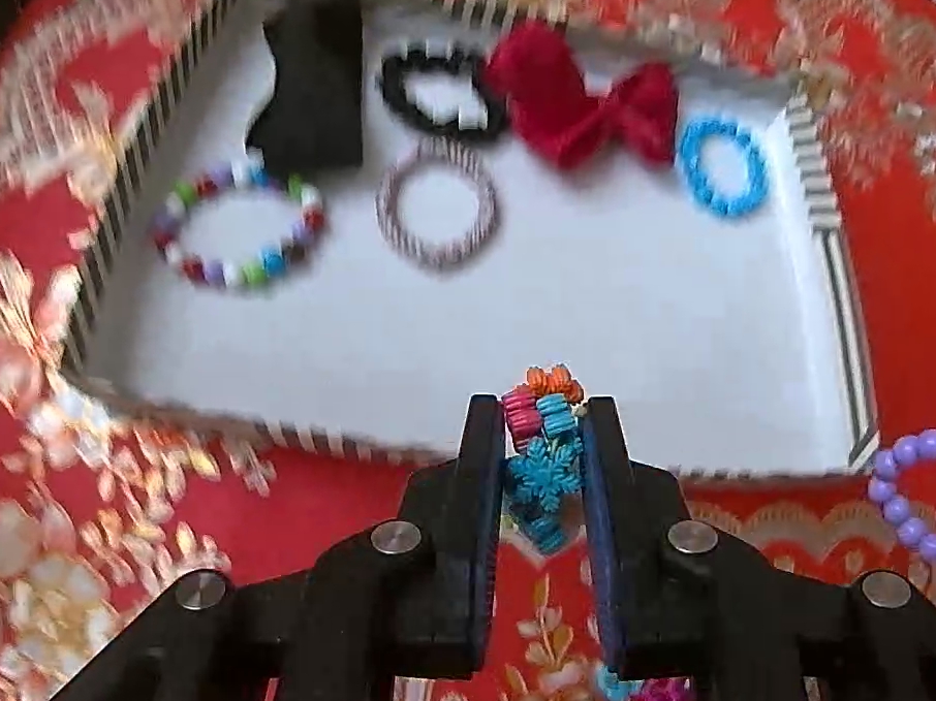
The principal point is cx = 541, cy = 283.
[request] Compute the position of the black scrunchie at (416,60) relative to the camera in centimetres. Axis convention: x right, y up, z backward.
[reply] (-6.2, 10.8, -31.2)
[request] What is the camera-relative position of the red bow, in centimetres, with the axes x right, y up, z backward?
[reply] (0.0, 9.4, -29.9)
